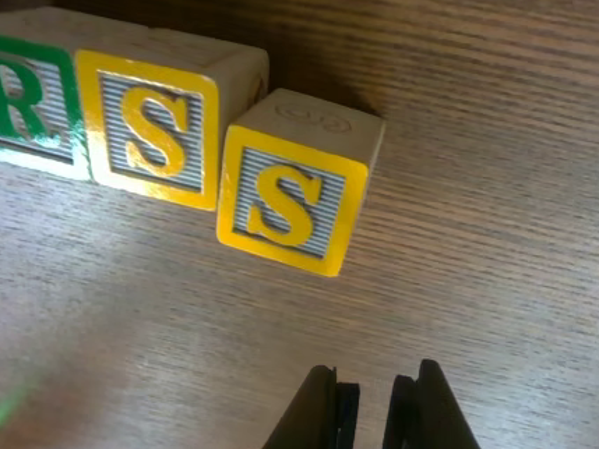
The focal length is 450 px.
Along the viewing direction, how far away is the point at (469, 172) in centimeters? Return JSON. Answer: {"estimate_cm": 11.4}
Does the camera see the point at (333, 333) at a greater distance than the point at (214, 52)? Return JSON. Answer: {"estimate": true}
The point at (111, 66): less than 6 centimeters from camera? Return JSON. Answer: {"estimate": false}
